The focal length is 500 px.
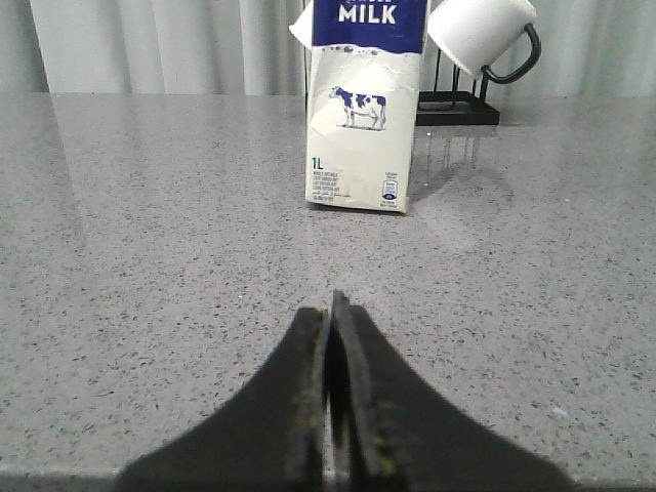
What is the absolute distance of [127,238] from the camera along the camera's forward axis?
331 millimetres

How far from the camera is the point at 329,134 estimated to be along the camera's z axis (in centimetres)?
34.1

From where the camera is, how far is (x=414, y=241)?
12.81 inches

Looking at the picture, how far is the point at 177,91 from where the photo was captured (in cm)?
75.0

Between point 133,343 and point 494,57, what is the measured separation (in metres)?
0.478

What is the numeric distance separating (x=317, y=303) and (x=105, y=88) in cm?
64.1

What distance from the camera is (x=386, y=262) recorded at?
30.0 centimetres

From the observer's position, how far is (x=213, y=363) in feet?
0.725

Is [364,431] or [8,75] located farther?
[8,75]

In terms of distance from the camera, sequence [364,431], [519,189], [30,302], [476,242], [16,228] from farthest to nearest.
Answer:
[519,189] > [16,228] > [476,242] > [30,302] > [364,431]

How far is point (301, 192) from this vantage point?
1.321ft

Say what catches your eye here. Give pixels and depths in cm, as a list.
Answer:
- milk (367,113): 33.0 cm

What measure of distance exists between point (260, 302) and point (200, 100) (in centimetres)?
52.2

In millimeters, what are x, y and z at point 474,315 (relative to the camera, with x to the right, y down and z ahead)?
(73, 46, 253)

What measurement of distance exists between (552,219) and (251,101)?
481 mm

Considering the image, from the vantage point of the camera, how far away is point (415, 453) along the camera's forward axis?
62 millimetres

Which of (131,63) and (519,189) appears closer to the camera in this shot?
(519,189)

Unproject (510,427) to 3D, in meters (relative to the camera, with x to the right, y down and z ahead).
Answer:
(0.068, 0.076, 0.189)
